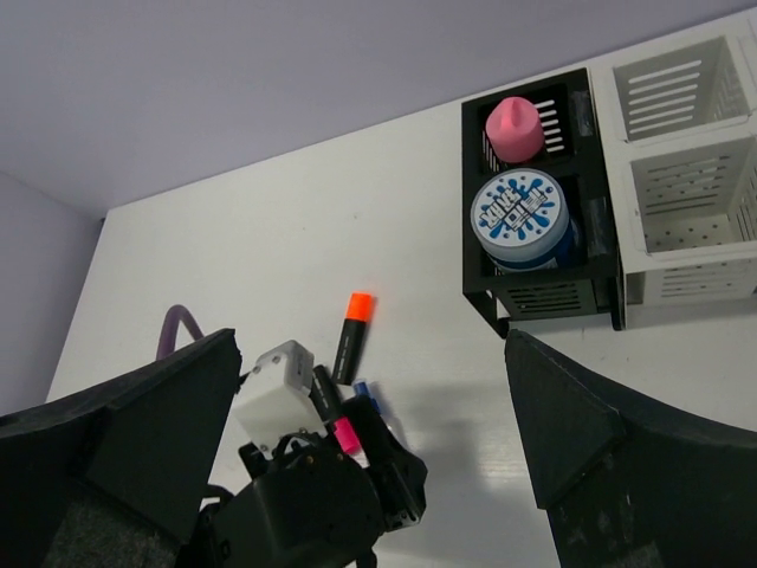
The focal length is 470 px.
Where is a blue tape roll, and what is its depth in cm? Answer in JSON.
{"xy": [521, 219], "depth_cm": 30.9}
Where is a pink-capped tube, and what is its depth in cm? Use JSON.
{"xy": [516, 128], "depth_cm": 35.5}
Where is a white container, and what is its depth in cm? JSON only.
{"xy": [692, 278], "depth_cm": 31.2}
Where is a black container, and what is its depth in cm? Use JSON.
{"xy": [544, 296], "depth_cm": 36.9}
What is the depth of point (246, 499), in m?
0.21
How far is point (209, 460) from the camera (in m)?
0.12
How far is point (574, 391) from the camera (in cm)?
9.4
